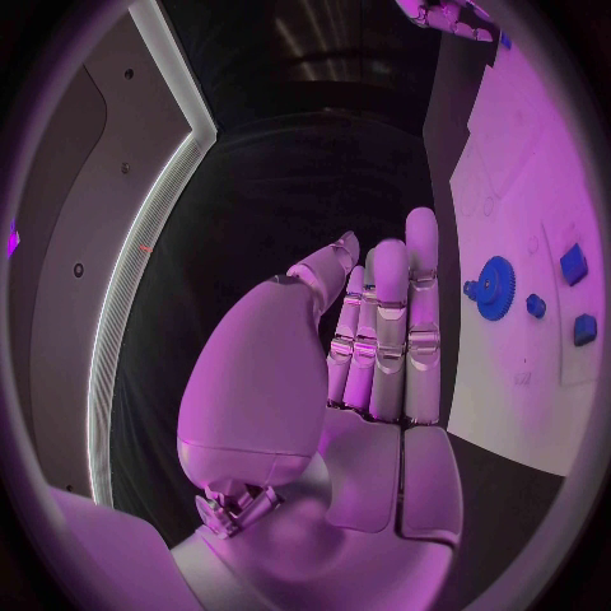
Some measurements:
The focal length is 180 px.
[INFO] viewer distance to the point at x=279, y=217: 77 cm
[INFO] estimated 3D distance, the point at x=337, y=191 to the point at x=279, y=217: 29 cm
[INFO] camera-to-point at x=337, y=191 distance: 72 cm
